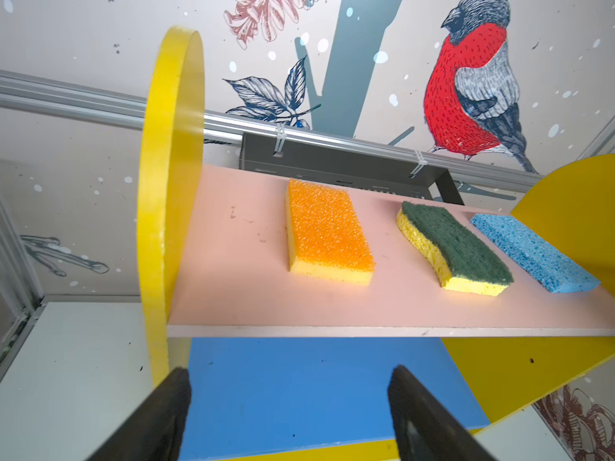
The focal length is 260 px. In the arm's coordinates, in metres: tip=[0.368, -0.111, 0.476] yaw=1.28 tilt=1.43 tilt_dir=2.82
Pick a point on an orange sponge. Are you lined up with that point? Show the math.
Orange sponge: at (329, 249)
Going straight down, the gripper lands at: (256, 446)
Error right in the picture ≈ 0.046 m
Error up in the picture ≈ 0.119 m
Picture right, in the arm's axes = (cos(yaw), sin(yaw)) = (cos(1.28), sin(1.28)) = (0.287, 0.958)
Picture up, in the arm's axes = (-sin(yaw), cos(yaw)) = (-0.958, 0.287)
Move = error right × picture right + error up × picture up = 0.046 × (0.287, 0.958) + 0.119 × (-0.958, 0.287) = (-0.101, 0.078) m
Goal = tip + move = (0.368, -0.111) + (-0.101, 0.078) = (0.267, -0.033) m
Distance to move = √((-0.101)² + 0.078²) = 0.128 m
Lined up (within 0.02 m)? 0.128 ≥ 0.02, so no
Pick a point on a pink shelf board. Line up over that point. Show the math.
Pink shelf board: at (240, 295)
Going straight down, the gripper lands at: (256, 446)
Error right in the picture ≈ -0.019 m
Error up in the picture ≈ 0.080 m
Picture right, in the arm's axes = (cos(yaw), sin(yaw)) = (cos(1.28), sin(1.28)) = (0.287, 0.958)
Picture up, in the arm's axes = (-sin(yaw), cos(yaw)) = (-0.958, 0.287)
Move = error right × picture right + error up × picture up = -0.019 × (0.287, 0.958) + 0.080 × (-0.958, 0.287) = (-0.082, 0.005) m
Goal = tip + move = (0.368, -0.111) + (-0.082, 0.005) = (0.286, -0.106) m
Distance to move = √((-0.082)² + 0.005²) = 0.082 m
Lined up before the move (within 0.02 m)? 0.082 ≥ 0.02, so no
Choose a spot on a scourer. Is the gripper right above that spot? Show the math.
Scourer: at (532, 252)
Going straight down, the gripper lands at: (256, 446)
Error right in the picture ≈ 0.311 m
Error up in the picture ≈ 0.187 m
Picture right, in the arm's axes = (cos(yaw), sin(yaw)) = (cos(1.28), sin(1.28)) = (0.287, 0.958)
Picture up, in the arm's axes = (-sin(yaw), cos(yaw)) = (-0.958, 0.287)
Move = error right × picture right + error up × picture up = 0.311 × (0.287, 0.958) + 0.187 × (-0.958, 0.287) = (-0.090, 0.352) m
Goal = tip + move = (0.368, -0.111) + (-0.090, 0.352) = (0.278, 0.241) m
Distance to move = √((-0.090)² + 0.352²) = 0.363 m
Lined up (within 0.02 m)? 0.363 ≥ 0.02, so no
